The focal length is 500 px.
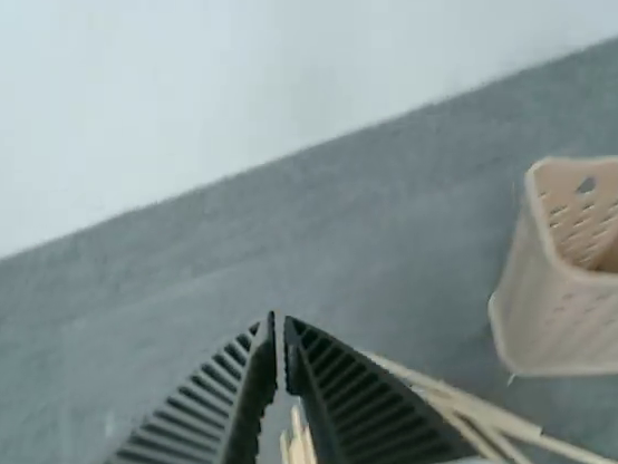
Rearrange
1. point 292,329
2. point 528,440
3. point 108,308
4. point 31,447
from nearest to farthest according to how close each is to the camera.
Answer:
point 292,329 → point 528,440 → point 31,447 → point 108,308

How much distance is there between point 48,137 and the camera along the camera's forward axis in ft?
1.42

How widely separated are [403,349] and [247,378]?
30.1cm

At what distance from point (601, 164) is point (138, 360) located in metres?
0.36

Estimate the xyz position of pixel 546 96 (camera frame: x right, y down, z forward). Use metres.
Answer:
(0.237, -0.135, 0.507)

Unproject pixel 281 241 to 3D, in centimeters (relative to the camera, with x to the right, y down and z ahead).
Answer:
(-2.5, 0.9, 45.9)

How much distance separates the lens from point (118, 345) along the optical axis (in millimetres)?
427

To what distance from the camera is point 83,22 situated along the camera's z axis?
0.37 m

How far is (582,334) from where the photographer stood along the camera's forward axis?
295 millimetres

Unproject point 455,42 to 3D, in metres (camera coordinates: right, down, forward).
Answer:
(0.138, -0.178, 0.479)

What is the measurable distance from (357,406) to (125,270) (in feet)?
1.36

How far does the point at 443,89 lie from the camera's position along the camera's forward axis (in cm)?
52.2

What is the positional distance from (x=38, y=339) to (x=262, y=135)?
0.27 metres

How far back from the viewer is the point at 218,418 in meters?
0.09

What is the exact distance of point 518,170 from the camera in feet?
1.52

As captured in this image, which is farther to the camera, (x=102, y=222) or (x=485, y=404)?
(x=102, y=222)

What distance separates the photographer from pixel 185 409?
0.09 m

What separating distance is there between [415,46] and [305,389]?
1.398ft

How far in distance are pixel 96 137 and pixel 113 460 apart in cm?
41.1

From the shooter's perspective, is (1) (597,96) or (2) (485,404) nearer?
(2) (485,404)

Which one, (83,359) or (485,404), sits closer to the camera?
(485,404)

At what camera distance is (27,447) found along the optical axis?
39.0cm

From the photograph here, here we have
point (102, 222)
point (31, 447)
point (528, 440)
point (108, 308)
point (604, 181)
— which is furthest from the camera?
point (102, 222)
